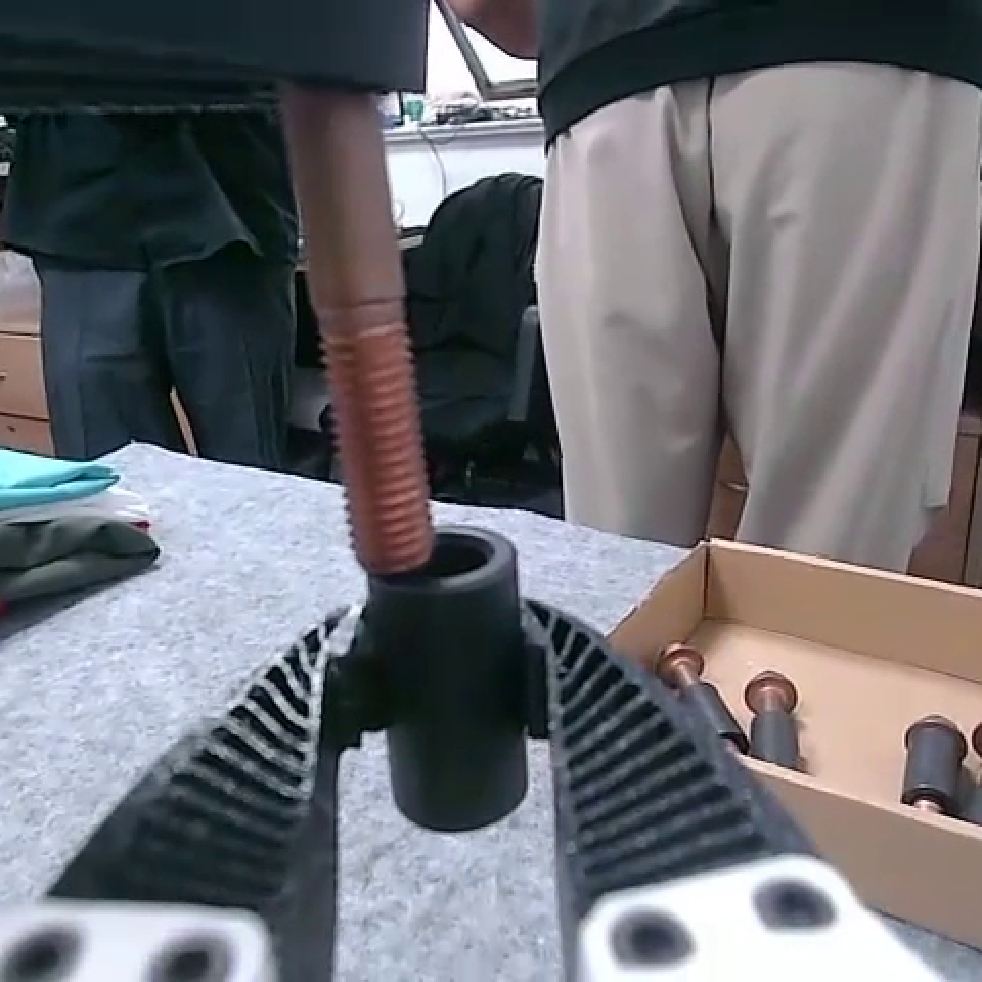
How wide is the black sleeve, so I know how far to open the claw? Answer in m.
Answer:
0.024 m.
Along its longest axis, how long is the black sleeve? Answer in m.
Answer:
0.042 m.
Which sits closer to the camera, the black sleeve or the box, in this frame?
Answer:
The black sleeve.
Give the 3D distance separating the black sleeve seen at column 455, row 678 and the box seen at column 870, row 819. Answer in m.
Answer:
0.202 m.
